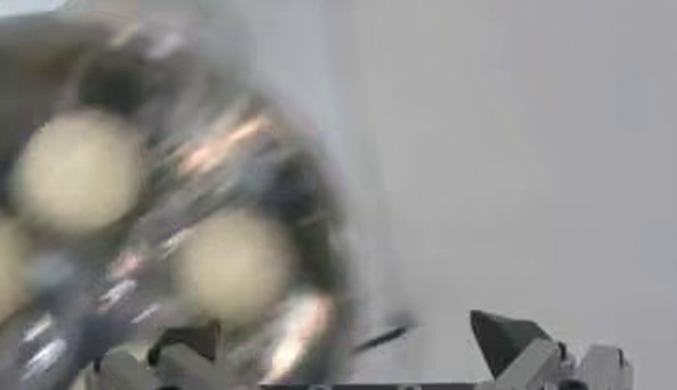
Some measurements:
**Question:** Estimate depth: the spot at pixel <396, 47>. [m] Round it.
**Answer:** That's 0.68 m.

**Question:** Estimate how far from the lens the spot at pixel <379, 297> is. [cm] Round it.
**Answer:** Depth: 63 cm.

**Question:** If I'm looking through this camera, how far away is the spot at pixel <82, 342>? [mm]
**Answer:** Roughly 365 mm.

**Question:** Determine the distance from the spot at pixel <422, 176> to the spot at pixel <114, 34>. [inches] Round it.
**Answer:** Approximately 13 in.

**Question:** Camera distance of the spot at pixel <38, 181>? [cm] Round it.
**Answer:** About 37 cm.

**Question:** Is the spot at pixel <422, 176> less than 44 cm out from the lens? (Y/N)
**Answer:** N

